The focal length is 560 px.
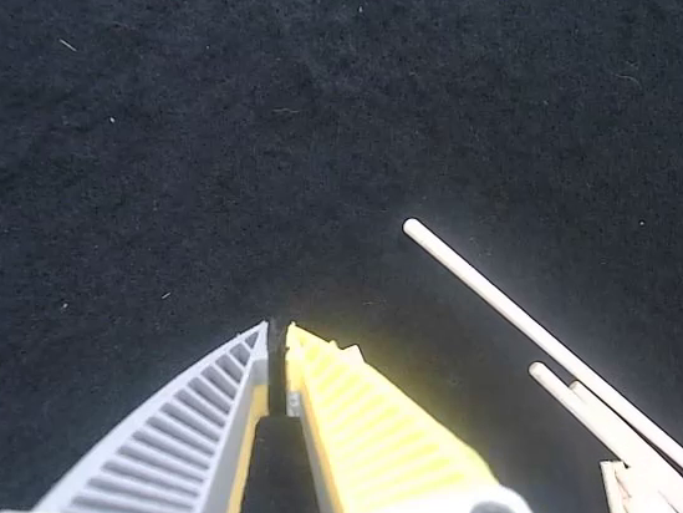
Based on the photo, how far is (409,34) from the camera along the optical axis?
21.6cm

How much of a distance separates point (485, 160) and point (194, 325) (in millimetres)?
122

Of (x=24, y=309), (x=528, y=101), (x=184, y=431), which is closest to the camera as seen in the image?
(x=184, y=431)

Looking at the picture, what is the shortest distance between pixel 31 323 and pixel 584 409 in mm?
181

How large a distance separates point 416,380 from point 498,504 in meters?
0.11

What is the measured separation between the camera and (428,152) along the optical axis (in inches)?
8.16

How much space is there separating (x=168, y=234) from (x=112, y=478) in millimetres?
96

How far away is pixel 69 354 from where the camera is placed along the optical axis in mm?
158

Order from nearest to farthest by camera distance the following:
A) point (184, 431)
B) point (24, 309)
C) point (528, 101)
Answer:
1. point (184, 431)
2. point (24, 309)
3. point (528, 101)

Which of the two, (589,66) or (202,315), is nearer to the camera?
(202,315)

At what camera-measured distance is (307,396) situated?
120 millimetres

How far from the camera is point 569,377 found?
0.20 m

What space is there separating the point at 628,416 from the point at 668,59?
0.16 metres

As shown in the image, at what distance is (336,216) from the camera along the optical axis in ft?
0.63

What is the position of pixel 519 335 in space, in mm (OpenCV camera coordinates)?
(63, 28, 201)

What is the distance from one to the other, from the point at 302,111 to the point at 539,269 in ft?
0.34

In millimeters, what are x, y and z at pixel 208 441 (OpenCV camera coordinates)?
(-23, 32, 99)

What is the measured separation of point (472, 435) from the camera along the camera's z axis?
0.616ft

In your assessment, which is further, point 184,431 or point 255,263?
point 255,263

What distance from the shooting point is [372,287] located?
0.19 meters

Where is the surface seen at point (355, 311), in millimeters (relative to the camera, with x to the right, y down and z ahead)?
(4, 18, 185)

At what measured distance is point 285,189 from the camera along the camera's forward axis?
18.8cm

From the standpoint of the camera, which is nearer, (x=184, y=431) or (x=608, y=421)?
(x=184, y=431)
